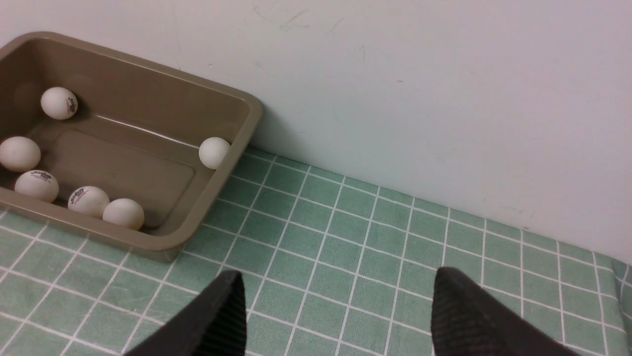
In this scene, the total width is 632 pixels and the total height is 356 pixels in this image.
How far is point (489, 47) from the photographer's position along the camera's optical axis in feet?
1.41

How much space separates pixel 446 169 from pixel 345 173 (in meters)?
0.13

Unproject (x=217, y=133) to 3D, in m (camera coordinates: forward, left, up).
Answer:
(0.573, 0.138, 0.067)

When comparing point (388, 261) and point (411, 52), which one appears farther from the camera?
point (388, 261)

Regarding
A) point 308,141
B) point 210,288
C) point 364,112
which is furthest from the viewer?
point 308,141

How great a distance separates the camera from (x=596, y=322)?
1.756 feet

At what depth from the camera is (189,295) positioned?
46.6 cm

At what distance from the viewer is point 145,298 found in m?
0.46

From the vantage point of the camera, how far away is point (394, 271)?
1.736ft

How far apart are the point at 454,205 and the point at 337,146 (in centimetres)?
17.9

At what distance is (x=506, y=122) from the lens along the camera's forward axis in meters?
0.49

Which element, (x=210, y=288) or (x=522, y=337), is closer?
(x=522, y=337)

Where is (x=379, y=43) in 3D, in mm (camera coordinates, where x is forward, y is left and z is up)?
(453, -54, 144)

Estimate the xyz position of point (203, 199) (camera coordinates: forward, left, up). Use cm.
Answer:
(43.4, 11.9, -1.3)

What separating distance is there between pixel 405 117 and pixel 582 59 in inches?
7.12

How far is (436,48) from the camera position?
0.44 metres

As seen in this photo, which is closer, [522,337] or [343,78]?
[522,337]

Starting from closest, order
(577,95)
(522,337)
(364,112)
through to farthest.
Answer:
(522,337), (577,95), (364,112)

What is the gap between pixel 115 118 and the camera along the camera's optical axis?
59.1 cm

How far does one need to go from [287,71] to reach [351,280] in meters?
0.25

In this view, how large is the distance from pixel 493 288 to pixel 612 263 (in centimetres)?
19.1

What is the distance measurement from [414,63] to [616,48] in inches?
7.04

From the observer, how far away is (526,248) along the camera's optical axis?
1.923 feet
